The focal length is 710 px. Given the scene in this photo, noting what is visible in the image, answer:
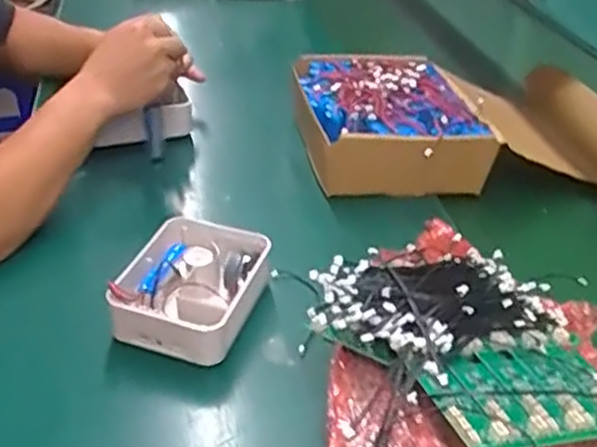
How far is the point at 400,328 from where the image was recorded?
434 mm

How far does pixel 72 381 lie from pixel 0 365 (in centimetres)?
5.8

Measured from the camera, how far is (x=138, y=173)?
737mm

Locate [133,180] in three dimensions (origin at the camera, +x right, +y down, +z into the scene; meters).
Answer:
(-0.171, -0.044, 0.723)

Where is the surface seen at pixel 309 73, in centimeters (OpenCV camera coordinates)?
(1.2, -17.1, 80.9)

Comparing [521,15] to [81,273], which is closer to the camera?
[81,273]

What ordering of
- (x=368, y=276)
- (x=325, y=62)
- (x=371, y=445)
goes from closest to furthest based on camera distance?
(x=371, y=445) < (x=368, y=276) < (x=325, y=62)

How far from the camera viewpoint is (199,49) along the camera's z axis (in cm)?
113.1

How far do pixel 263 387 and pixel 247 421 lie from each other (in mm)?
35

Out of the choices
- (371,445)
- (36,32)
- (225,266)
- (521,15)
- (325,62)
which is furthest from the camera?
(521,15)

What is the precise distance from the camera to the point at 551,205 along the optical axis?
0.749 metres

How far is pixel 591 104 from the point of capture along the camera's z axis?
0.847m

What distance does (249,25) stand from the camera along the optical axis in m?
1.226

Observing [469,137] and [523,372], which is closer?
[523,372]

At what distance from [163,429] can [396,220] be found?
361 mm

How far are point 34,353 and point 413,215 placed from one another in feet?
1.329

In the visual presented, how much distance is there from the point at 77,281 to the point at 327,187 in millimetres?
264

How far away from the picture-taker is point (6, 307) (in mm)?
577

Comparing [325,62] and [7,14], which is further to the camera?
[7,14]

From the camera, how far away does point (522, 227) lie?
29.63 inches

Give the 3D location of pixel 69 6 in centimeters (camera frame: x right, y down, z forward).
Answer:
(-50.1, -47.6, 151.5)

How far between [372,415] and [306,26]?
3.139ft

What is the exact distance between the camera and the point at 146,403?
0.514m
